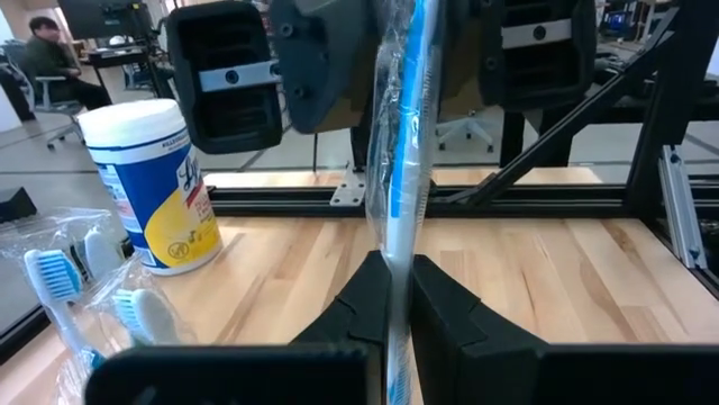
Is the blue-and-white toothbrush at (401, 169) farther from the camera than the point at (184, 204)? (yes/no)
no
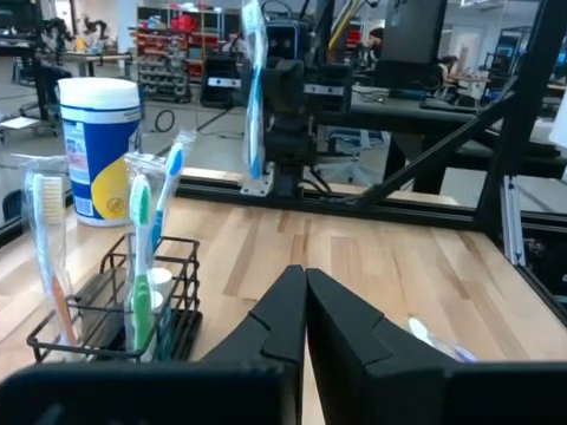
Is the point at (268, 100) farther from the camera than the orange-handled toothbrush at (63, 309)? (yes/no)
yes
